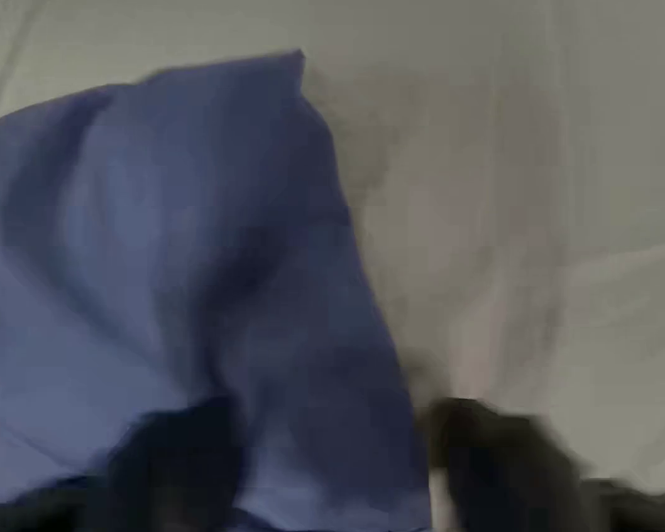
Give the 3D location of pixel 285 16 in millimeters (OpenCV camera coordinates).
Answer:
(-20, -100, 120)

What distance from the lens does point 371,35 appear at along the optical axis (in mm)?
119

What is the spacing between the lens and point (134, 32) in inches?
4.75

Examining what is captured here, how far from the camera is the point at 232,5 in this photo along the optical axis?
0.120 m

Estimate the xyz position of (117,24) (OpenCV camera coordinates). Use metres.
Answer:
(-0.102, -0.110, 0.121)

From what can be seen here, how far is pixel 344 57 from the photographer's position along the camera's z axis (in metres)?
0.119

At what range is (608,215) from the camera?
11.5 centimetres

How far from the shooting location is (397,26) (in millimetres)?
119

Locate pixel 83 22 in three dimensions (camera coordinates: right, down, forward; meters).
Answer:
(-0.126, -0.118, 0.121)

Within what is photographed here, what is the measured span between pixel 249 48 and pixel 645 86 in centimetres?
18.7

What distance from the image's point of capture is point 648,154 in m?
0.114

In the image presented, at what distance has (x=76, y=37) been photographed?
121 millimetres

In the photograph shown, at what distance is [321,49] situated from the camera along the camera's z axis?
119 mm
